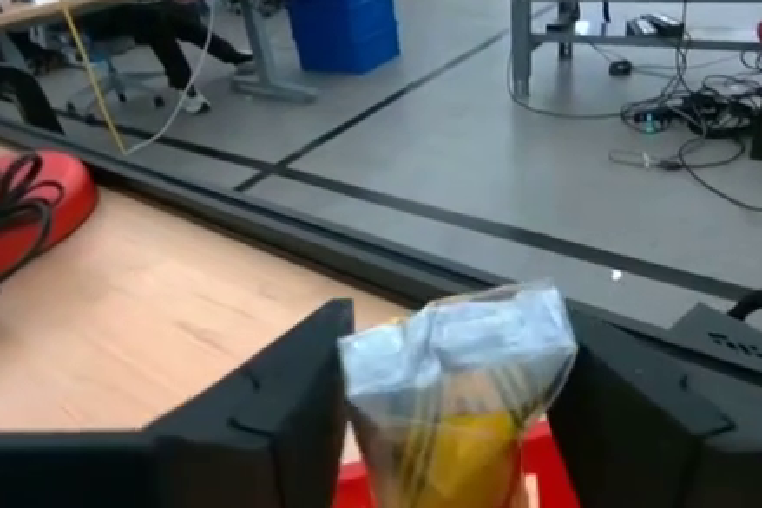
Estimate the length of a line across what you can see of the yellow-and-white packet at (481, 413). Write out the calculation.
Real size ≈ 2.9 cm
Endpoints: (355, 431), (552, 403)
Apparent size = sqrt((552 - 355)^2 + (431 - 403)^2) = 199 px
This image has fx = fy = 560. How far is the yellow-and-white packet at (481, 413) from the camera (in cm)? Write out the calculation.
Distance = focal length * real size / apparent size = 560 * 2.9 / 199 = 8.2 cm
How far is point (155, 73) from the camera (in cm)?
348.2
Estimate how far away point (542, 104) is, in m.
2.56
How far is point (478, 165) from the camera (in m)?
2.17
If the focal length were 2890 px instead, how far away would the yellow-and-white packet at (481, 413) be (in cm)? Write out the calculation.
Distance = focal length * real size / apparent size = 2890 * 2.9 / 199 = 42.1 cm
